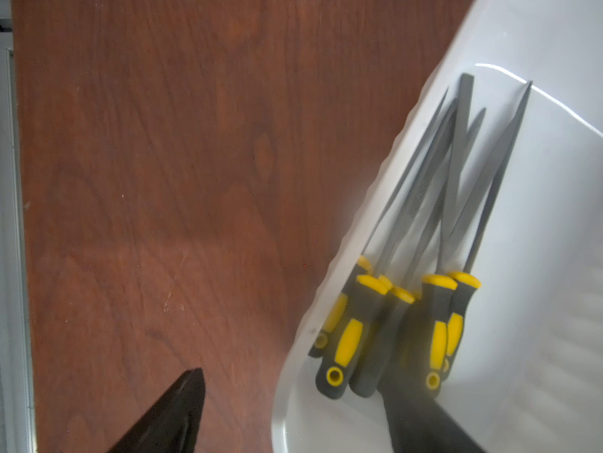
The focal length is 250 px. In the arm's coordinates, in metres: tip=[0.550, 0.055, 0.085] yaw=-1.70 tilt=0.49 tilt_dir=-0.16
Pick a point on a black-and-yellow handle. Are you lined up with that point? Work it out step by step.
Black-and-yellow handle: at (342, 351)
Spot straight below the gripper: (296, 314)
Gap right in the picture ≈ 0.026 m
Gap up in the picture ≈ -0.013 m
Picture right, in the arm's axes = (cos(yaw), sin(yaw)) = (cos(-1.70), sin(-1.70)) = (-0.129, -0.992)
Picture up, in the arm's axes = (-sin(yaw), cos(yaw)) = (0.992, -0.129)
Move = gap right × picture right + gap up × picture up = 0.026 × (-0.129, -0.992) + (-0.013) × (0.992, -0.129) = (-0.016, -0.024) m
Goal = tip + move = (0.550, 0.055) + (-0.016, -0.024) = (0.534, 0.031) m
Distance to move = √((-0.016)² + (-0.024)²) = 0.029 m
Lined up (within 0.02 m)? 0.029 ≥ 0.02, so no
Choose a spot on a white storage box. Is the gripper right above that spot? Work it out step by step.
White storage box: at (555, 381)
Spot straight below the gripper: (296, 314)
Gap right in the picture ≈ 0.167 m
Gap up in the picture ≈ -0.040 m
Picture right, in the arm's axes = (cos(yaw), sin(yaw)) = (cos(-1.70), sin(-1.70)) = (-0.129, -0.992)
Picture up, in the arm's axes = (-sin(yaw), cos(yaw)) = (0.992, -0.129)
Move = gap right × picture right + gap up × picture up = 0.167 × (-0.129, -0.992) + (-0.040) × (0.992, -0.129) = (-0.061, -0.161) m
Goal = tip + move = (0.550, 0.055) + (-0.061, -0.161) = (0.489, -0.106) m
Distance to move = √((-0.061)² + (-0.161)²) = 0.172 m
Lined up (within 0.02 m)? 0.172 ≥ 0.02, so no
